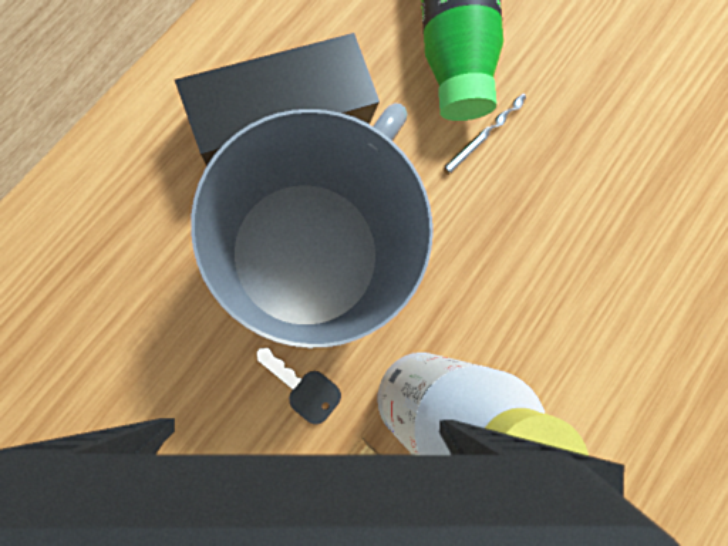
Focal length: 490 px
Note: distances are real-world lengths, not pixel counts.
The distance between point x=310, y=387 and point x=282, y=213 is 0.09 m.
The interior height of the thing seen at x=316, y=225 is 0.08 m.
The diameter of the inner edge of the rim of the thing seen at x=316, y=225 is 0.09 m.
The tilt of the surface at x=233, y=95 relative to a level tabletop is 0 deg.
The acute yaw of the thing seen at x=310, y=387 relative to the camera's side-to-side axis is 40 deg.
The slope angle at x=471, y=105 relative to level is 90 deg.
